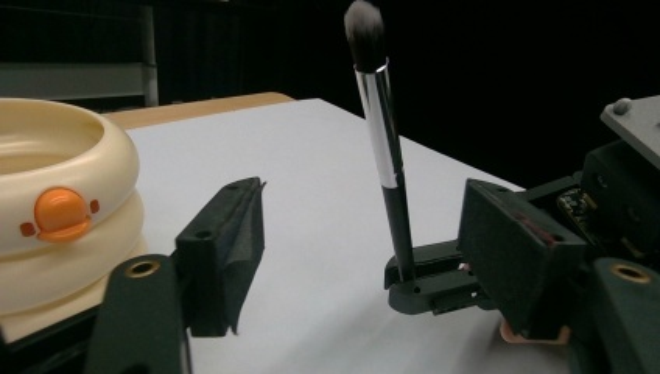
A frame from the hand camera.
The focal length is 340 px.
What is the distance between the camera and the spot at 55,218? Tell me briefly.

Roughly 12.7 cm from the viewpoint.

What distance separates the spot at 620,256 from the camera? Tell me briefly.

That's 14.3 cm.

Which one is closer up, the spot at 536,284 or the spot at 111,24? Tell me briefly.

It looks like the spot at 536,284 is nearer.

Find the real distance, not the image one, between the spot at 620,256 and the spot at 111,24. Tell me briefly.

The distance is about 174.4 cm.

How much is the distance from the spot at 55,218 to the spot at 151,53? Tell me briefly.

Looks like 164.7 cm.

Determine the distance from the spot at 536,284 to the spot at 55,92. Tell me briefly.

roughly 174.7 cm

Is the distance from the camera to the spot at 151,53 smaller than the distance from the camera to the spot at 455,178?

No.

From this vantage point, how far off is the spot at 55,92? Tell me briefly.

Depth: 133.4 cm.

